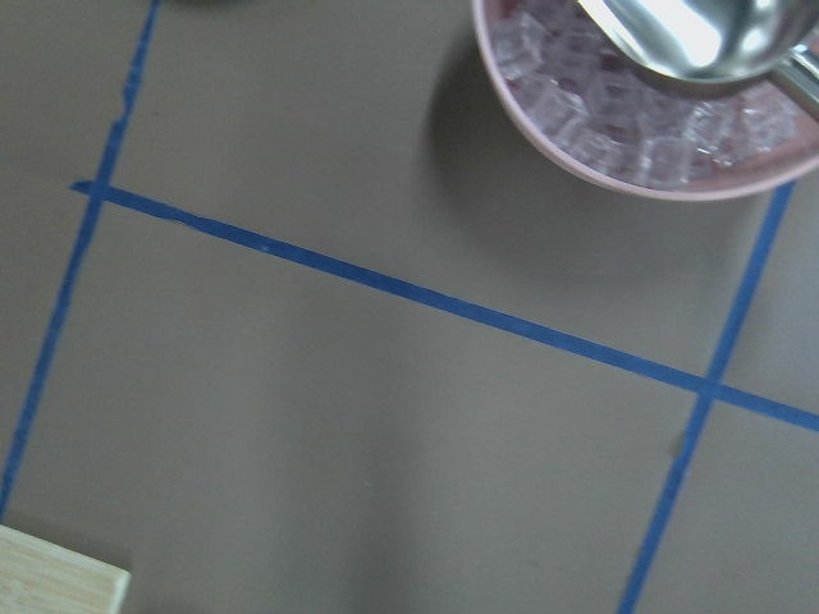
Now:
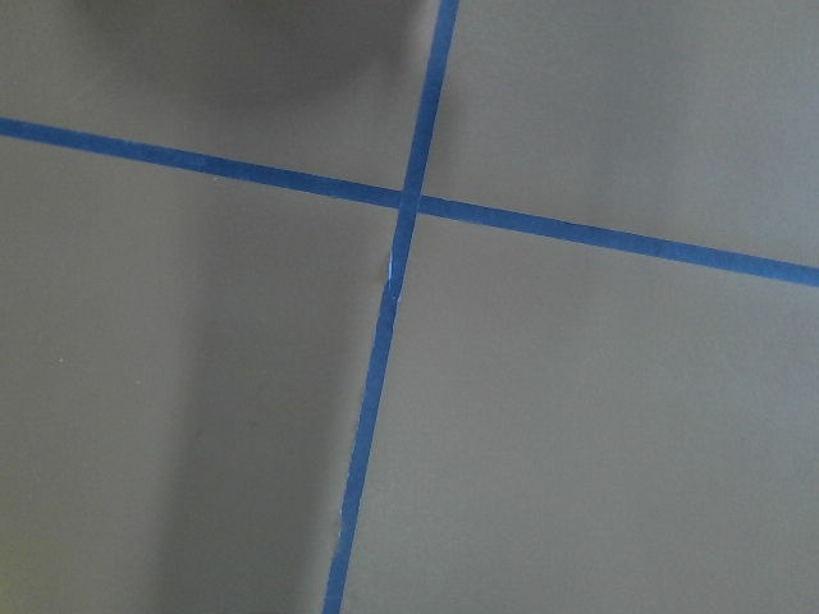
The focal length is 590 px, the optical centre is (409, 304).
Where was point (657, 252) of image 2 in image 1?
out of view
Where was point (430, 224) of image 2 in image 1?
[724, 411]
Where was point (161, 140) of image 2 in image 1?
[494, 301]
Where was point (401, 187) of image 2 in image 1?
[704, 374]
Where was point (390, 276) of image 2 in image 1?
[681, 452]
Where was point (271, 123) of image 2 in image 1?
[596, 302]
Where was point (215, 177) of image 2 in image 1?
[537, 341]
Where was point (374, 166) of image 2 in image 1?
[683, 353]
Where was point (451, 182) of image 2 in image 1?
[749, 376]
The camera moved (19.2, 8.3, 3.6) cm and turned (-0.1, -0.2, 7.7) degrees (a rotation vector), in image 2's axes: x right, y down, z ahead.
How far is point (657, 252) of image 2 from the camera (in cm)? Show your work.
In image 1: out of view, so can't triangulate
Depth by eye ≈ 32.4 cm
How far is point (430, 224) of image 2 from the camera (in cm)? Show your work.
In image 1: (724, 411)
Lens distortion: small
Without the rotation = (724, 411) rotated by (0.1, 0.2, -7.7) degrees = (738, 367)
Shift in x = 738 − 430 = 308 px
Pixels from centre = 738 − 409 = 329 px
Depth = (focal length × move right − pixels from centre × move ahead) / shift = (590 × 19.2 − 329 × 3.6) / 308 = (11328 − 1184.4) / 308 = 10143.6 / 308 = 32.9 cm
